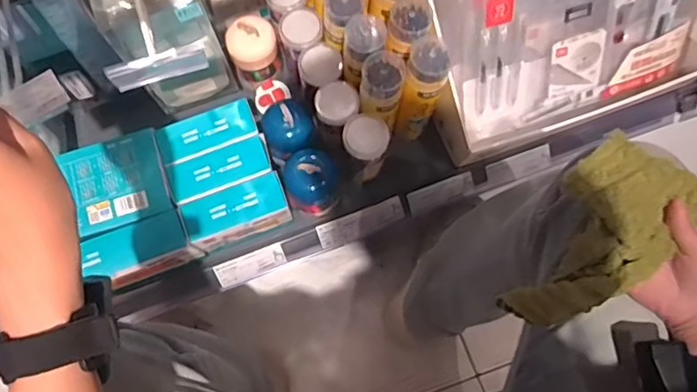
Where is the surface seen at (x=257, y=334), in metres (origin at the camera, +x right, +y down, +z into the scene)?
(-0.142, 0.213, 0.850)

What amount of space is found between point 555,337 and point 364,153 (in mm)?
272

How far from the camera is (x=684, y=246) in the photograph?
46.4 centimetres

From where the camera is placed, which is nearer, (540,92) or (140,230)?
(140,230)

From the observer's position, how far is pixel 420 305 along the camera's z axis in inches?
30.44

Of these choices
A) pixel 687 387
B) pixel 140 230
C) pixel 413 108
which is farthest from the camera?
pixel 413 108

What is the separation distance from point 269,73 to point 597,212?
1.532ft

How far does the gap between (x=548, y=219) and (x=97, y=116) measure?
60.0 cm

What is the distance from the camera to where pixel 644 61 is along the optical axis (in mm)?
751

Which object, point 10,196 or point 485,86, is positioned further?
point 485,86

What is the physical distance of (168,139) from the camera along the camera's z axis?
25.73 inches

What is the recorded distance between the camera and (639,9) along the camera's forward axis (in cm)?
70.4

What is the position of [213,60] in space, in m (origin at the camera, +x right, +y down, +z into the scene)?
(-0.163, -0.163, 0.645)

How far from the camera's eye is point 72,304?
305mm

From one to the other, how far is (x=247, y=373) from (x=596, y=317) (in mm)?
430

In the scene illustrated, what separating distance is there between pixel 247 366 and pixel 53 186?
491mm

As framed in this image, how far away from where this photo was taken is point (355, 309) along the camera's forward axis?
0.90 metres

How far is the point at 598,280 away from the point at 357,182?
0.35 metres

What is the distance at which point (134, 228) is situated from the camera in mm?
631

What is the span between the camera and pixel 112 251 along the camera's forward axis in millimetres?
620

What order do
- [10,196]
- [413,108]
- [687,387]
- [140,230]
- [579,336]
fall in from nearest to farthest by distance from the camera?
[10,196]
[687,387]
[579,336]
[140,230]
[413,108]

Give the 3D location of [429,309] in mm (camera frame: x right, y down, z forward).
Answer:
(108, 153, 765)

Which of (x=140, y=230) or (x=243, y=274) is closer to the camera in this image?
(x=140, y=230)
